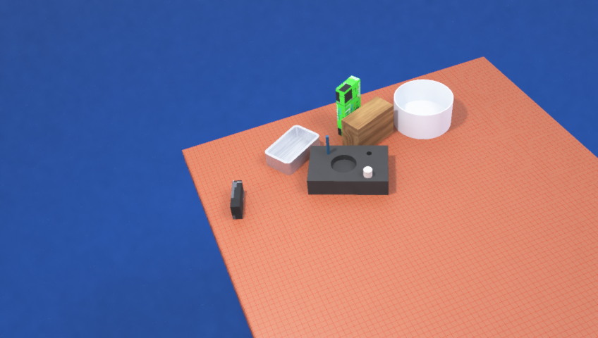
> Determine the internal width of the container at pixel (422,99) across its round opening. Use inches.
Approximately 4 inches.
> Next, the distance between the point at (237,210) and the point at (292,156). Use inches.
Approximately 7 inches.
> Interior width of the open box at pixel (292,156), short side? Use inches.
Approximately 2 inches.
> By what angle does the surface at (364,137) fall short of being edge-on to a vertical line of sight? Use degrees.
Approximately 0°.
